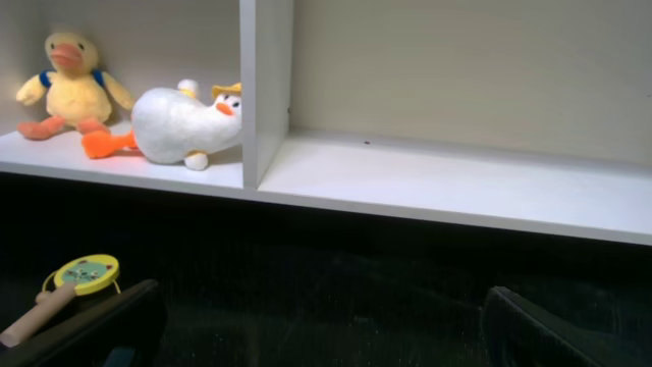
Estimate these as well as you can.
### I need the 3D location of the wooden rattle drum in the camera's coordinate frame (x right, y down, z forward). What is it in m?
(-0.214, 0.078, 0.297)

### State the position of the yellow plush duck relative to the fingertips of the gripper as x, y, z values in m, with the camera axes being x right, y down, z forward.
(-0.290, -0.149, 0.283)

